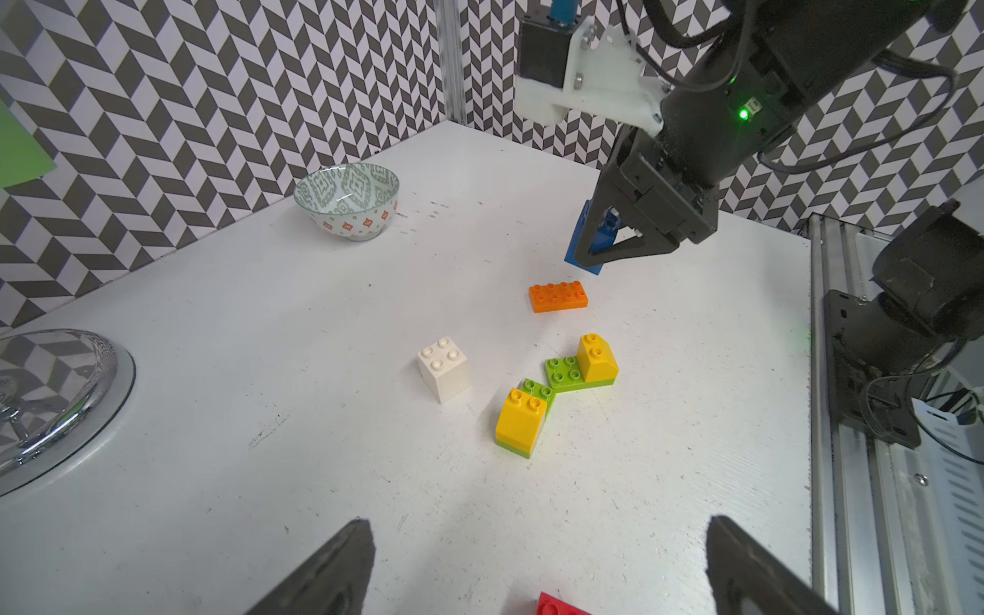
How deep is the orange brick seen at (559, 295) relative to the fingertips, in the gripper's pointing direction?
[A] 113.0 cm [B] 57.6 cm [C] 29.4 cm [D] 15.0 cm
C

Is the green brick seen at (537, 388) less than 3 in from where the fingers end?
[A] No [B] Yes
A

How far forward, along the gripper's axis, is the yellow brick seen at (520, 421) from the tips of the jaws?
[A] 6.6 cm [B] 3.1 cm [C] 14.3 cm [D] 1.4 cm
C

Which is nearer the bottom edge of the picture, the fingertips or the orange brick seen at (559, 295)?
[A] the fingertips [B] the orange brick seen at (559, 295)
A

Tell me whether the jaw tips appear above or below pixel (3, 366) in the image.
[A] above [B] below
B

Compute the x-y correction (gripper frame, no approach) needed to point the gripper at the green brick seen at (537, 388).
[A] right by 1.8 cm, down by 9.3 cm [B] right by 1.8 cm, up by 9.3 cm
A

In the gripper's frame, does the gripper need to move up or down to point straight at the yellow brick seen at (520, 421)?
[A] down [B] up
A

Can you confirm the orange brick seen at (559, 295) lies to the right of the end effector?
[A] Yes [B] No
A

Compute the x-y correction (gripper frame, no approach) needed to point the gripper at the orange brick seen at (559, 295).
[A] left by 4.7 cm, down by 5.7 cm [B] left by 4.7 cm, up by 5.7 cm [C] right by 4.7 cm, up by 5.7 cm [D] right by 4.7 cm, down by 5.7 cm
D

